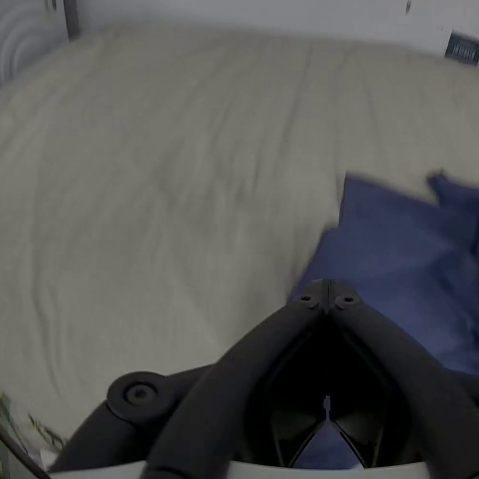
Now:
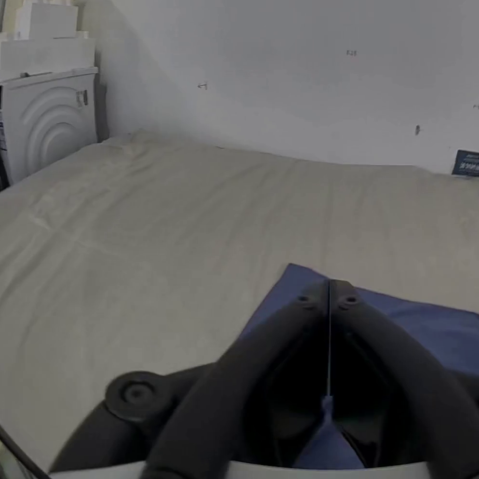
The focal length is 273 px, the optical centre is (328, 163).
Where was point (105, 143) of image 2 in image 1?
[75, 42]
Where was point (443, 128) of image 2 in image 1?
[436, 8]
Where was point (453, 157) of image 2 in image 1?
[446, 40]
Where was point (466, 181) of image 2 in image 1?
[459, 67]
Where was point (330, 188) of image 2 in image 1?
[309, 54]
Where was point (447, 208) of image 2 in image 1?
[437, 82]
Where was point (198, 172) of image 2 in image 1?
[168, 47]
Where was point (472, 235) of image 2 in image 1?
[463, 108]
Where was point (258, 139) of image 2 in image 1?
[235, 16]
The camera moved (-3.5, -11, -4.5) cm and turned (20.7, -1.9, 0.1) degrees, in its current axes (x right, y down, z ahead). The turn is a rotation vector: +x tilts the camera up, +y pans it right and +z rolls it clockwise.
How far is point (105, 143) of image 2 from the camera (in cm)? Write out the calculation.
Match in image 1: (75, 42)
Lens distortion: too large to triangulate
Depth by eye: about 92.9 cm
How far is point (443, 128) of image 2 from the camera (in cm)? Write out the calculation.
Match in image 1: (436, 8)
Lens distortion: too large to triangulate
Depth by eye: about 115.7 cm
